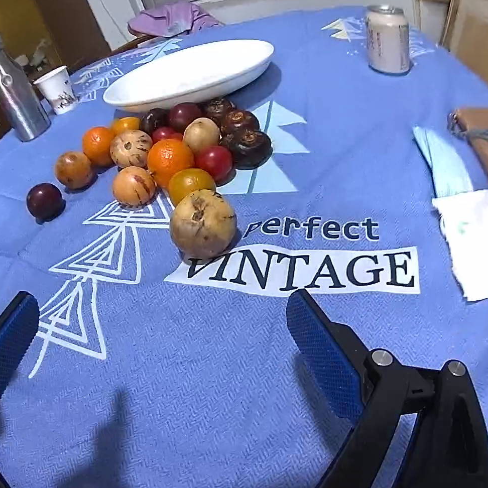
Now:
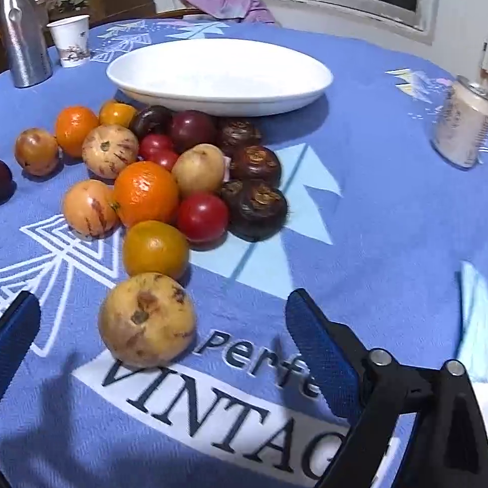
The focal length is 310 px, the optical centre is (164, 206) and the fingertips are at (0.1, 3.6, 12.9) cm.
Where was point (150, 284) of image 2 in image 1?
[197, 194]
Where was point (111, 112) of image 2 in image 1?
[121, 125]
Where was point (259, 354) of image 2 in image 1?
[285, 222]
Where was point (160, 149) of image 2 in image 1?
[168, 135]
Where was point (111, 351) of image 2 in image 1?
[185, 257]
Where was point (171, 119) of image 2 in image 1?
[167, 115]
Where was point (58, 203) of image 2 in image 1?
[107, 193]
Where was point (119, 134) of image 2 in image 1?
[135, 134]
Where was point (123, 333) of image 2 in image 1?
[191, 230]
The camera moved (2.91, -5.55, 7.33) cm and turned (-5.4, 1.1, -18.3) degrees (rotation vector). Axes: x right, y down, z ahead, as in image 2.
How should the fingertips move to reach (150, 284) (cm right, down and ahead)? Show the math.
Same point in image 1: (197, 194)
Lens distortion: small
Corrected for the turn = (197, 194) rotated by (5.4, -1.1, 18.3) degrees = (198, 175)
Shift in y = 175 - 284 = -109 px
Pixels from centre = 175 - 206 = -31 px
Depth = (focal length * move down - pixels from centre * move ahead) / shift = (310 * (-5.55) - (-31) * 7.33) / (-109) = (-1720.5 - (-227.23)) / (-109) = -1493.27 / (-109) = 13.7 cm
Right of the camera = (x - centre x) * depth / focal length = (150 - 164) * 13.7 / 310 = -0.6 cm
Down from the camera = (y - centre y) * depth / focal length = (284 - 206) * 13.7 / 310 = 3.4 cm
Offset = (right, down, depth) - fingertips = (-0.6, 3.4, 13.7) - (0.1, 3.6, 12.9) = (-0.7, -0.2, 0.8) cm
Between the fingers? maybe
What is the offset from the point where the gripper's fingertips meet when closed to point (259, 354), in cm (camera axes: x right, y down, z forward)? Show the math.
Same point in image 1: (285, 222)
Lens distortion: too large to triangulate
Depth: about 13.6 cm
Right of the camera: about 4.7 cm
Down from the camera: about 7.4 cm
Offset = (right, down, depth) - fingertips = (4.7, 7.4, 13.6) - (0.1, 3.6, 12.9) = (4.6, 3.8, 0.7) cm
Between the fingers? no
